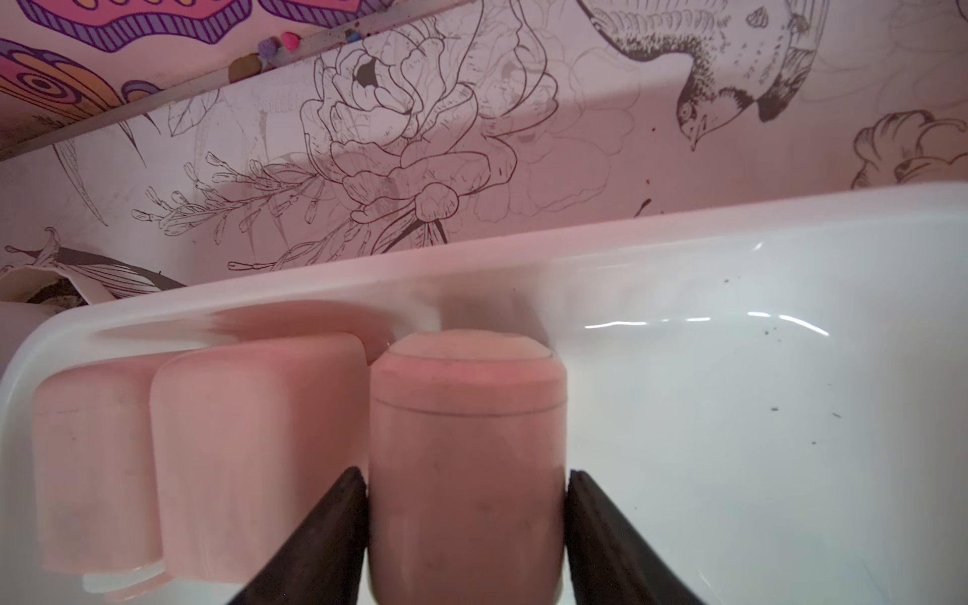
Query: How far should the end effector advance along its axis to be level with the white tray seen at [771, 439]? Answer in a sentence.
Result: Only counting the approach direction, the white tray is forward of the fingertip plane by 1.1 in.
Query: Compared with the jaws, is the white tray on the left or the right? Answer in a sentence.
Result: The white tray is positioned to the gripper's right.
